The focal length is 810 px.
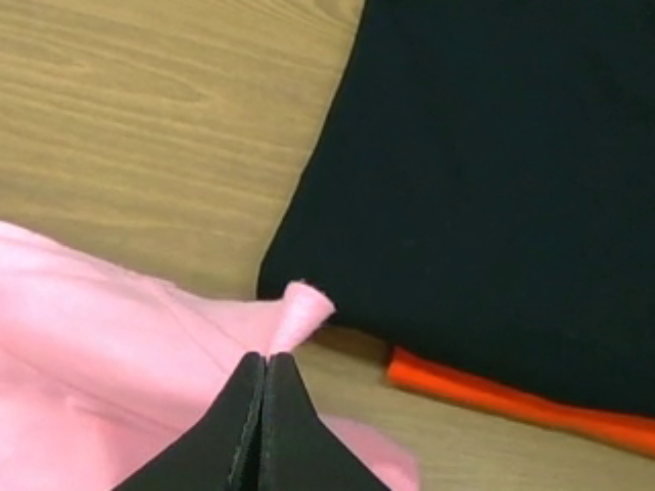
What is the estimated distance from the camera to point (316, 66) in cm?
41.6

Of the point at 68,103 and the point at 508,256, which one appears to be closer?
the point at 508,256

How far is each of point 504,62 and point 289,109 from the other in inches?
4.14

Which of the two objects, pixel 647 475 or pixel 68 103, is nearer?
pixel 647 475

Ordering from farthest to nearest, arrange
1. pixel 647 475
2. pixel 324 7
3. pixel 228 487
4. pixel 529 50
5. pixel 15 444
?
pixel 324 7 → pixel 529 50 → pixel 647 475 → pixel 15 444 → pixel 228 487

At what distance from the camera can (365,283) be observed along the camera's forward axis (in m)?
0.328

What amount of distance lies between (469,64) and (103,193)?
0.181 metres

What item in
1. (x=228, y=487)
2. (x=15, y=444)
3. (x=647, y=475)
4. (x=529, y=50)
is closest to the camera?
(x=228, y=487)

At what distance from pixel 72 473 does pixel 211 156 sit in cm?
16.0

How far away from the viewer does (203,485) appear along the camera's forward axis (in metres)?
0.086

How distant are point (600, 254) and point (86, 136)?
0.241 m

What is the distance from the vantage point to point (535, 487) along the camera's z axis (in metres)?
0.334

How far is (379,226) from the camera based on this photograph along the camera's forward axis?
34.1 centimetres

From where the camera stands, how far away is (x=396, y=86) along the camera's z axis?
378mm

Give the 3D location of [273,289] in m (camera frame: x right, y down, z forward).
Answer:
(-0.022, 0.018, 0.328)

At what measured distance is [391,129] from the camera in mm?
367

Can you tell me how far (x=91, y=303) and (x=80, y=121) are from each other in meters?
0.120

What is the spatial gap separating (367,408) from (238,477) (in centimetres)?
25.8

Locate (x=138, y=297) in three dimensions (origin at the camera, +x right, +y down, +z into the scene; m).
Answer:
(-0.073, 0.020, 0.310)

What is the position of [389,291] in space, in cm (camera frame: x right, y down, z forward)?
(2.5, 1.9, 32.6)

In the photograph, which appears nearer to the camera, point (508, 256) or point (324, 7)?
point (508, 256)

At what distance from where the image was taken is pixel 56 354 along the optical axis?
0.315 meters

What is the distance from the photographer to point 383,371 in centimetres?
35.0
